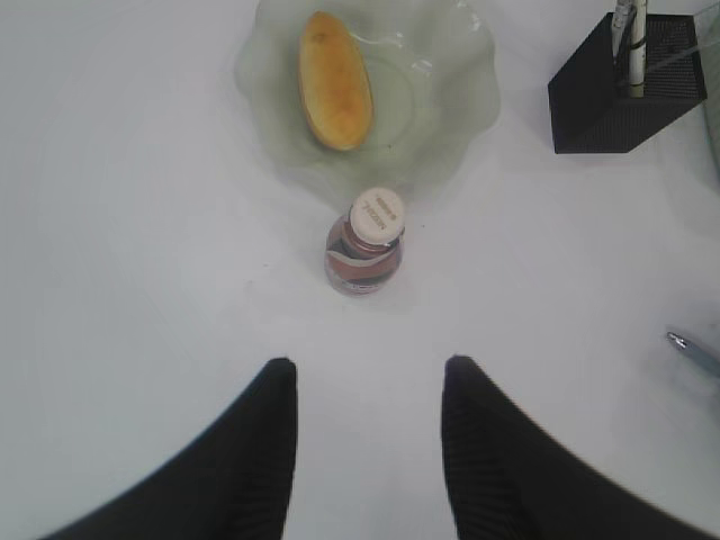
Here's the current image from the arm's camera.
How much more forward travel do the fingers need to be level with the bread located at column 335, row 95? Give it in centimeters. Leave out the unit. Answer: 35.3
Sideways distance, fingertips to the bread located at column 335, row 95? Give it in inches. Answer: left: 1.0
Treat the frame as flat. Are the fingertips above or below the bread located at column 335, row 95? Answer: Below
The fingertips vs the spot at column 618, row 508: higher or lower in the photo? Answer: Higher
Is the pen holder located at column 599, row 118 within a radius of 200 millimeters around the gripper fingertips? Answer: No
